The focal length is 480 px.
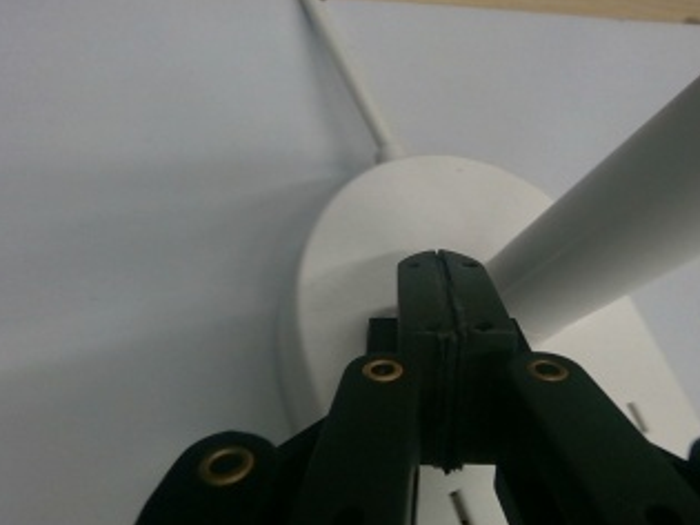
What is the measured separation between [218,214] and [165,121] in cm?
3.7

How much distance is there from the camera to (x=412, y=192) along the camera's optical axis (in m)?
0.13

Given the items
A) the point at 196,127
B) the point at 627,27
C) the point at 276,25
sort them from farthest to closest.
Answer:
the point at 627,27, the point at 276,25, the point at 196,127

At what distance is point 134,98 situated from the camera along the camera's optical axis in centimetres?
15.8

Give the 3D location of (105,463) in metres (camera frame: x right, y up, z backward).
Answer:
(-0.055, -0.046, -0.114)

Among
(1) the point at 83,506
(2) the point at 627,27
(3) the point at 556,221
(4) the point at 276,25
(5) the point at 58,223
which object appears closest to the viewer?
(3) the point at 556,221

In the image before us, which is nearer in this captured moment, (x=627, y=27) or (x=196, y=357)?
(x=196, y=357)

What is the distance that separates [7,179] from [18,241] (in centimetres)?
1.9

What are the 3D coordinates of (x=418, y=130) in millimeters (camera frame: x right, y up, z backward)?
(27, 52, -188)

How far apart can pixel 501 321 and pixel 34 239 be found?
121mm

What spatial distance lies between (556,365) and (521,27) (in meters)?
0.22

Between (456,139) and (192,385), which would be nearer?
(192,385)

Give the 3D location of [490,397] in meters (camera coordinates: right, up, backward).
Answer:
(0.023, -0.022, -0.076)

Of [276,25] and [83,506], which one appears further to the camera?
[276,25]

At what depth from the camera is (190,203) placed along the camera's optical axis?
0.15m

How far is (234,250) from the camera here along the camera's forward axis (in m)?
0.14

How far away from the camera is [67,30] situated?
162 millimetres

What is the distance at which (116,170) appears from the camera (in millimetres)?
146

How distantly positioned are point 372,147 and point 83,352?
111mm

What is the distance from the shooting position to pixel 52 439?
11.4 cm

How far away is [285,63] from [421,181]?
0.08m

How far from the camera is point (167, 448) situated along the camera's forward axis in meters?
0.12

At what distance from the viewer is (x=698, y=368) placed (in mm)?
177
